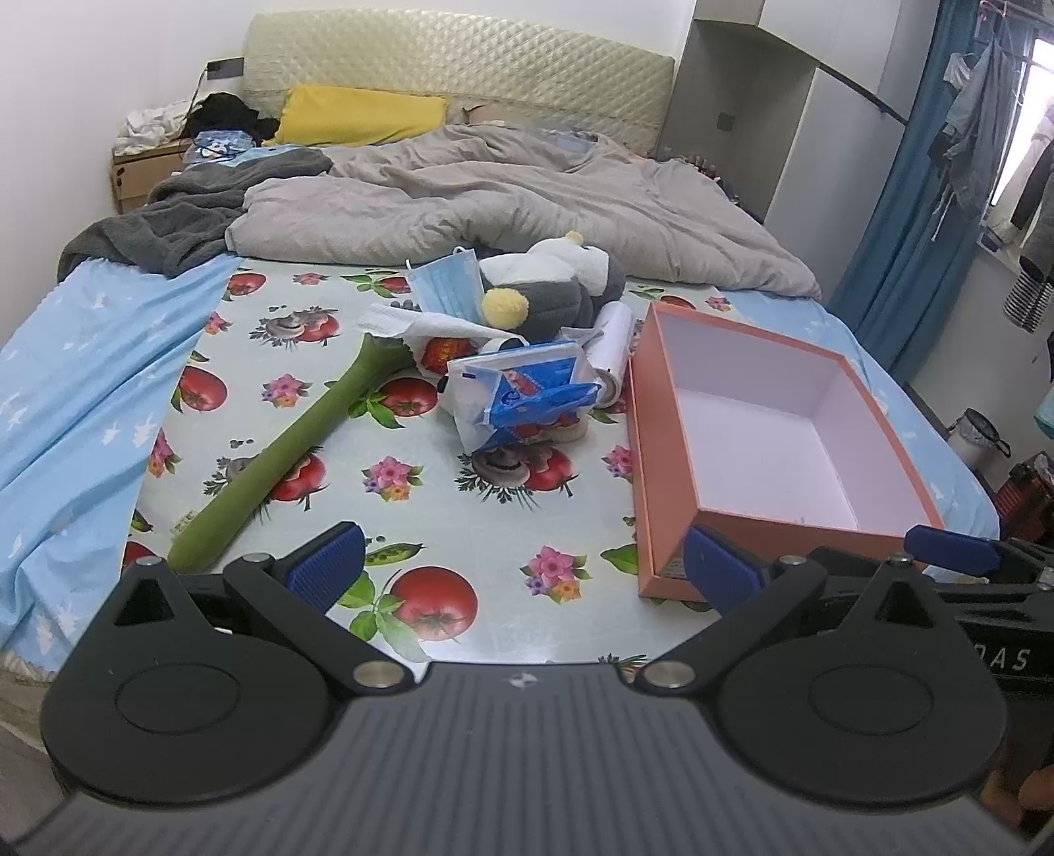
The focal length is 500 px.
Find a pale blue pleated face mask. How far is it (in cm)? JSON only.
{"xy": [448, 286], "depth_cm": 59.3}
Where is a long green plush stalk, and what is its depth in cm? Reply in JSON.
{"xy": [210, 533], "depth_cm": 34.1}
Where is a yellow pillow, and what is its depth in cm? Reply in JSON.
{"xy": [316, 114], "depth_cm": 144.8}
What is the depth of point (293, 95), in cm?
145.6
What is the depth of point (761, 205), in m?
1.92
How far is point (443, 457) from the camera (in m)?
0.50
